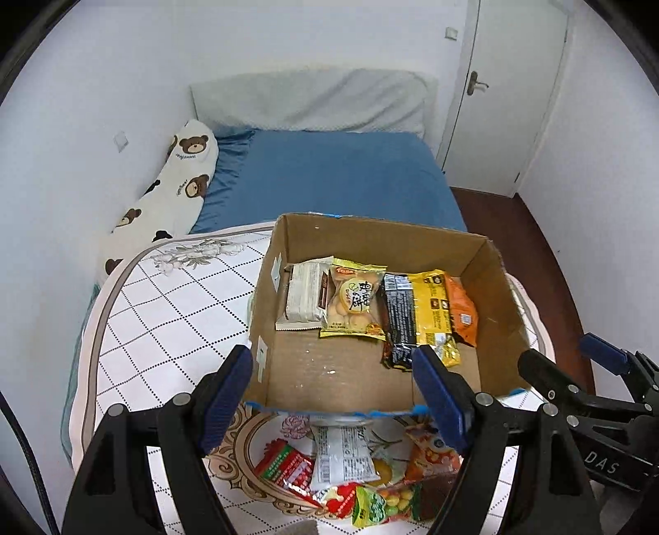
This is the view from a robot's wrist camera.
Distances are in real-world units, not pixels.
Question: Tell me how far it is between the spot at (x=334, y=131) and the spot at (x=320, y=147). Reply in plain English.
Answer: Roughly 23.9 centimetres in a straight line.

Question: Could you estimate how far the spot at (x=320, y=147) is from the camera? Reply in plain English.
Answer: Looks like 122.9 centimetres.

Question: In three-dimensional space, how far apart are the spot at (x=280, y=308) and the spot at (x=435, y=178)? Reply in plain English.
Answer: approx 110.0 centimetres

